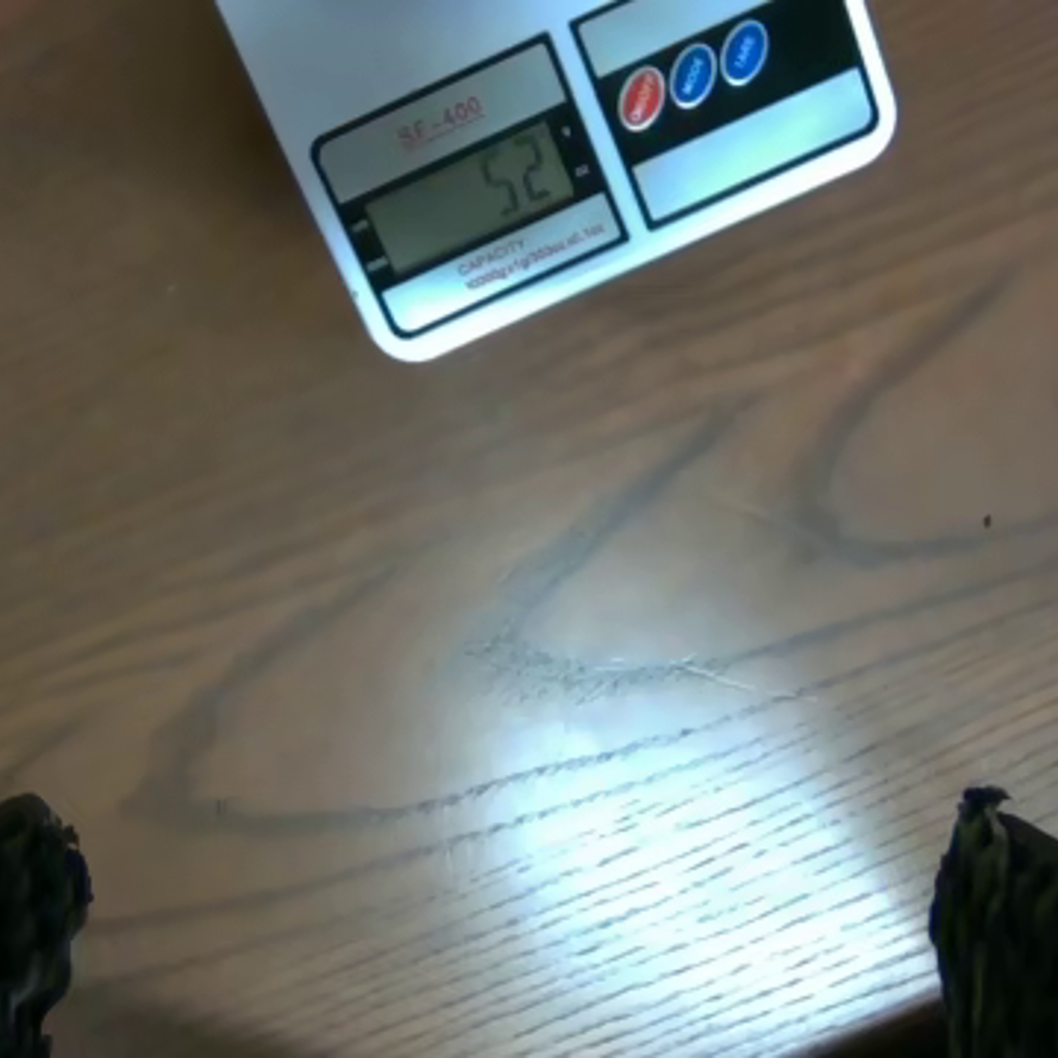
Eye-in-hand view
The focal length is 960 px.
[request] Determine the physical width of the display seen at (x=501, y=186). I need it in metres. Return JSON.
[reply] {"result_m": 0.020}
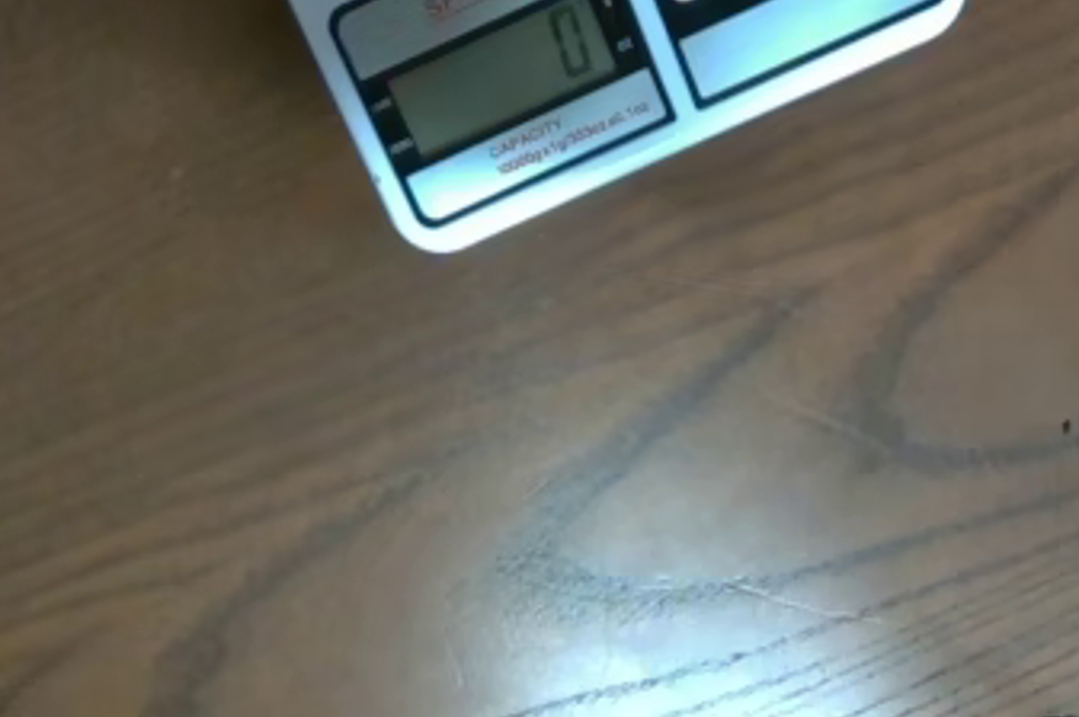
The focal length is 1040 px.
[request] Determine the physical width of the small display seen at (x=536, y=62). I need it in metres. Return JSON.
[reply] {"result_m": 0.019}
